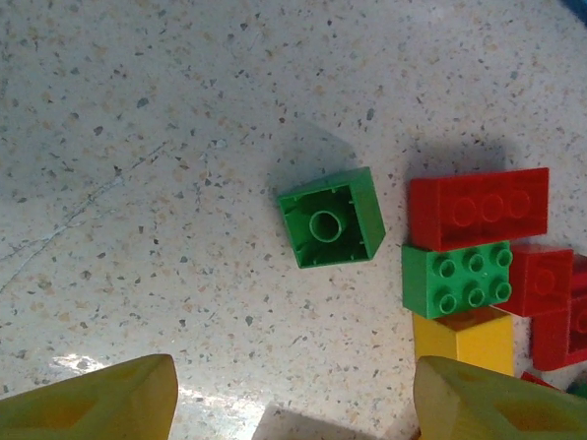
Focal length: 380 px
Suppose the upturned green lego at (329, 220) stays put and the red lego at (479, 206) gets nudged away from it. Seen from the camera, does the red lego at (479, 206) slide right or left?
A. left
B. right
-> B
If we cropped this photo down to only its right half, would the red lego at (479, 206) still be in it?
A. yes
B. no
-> A
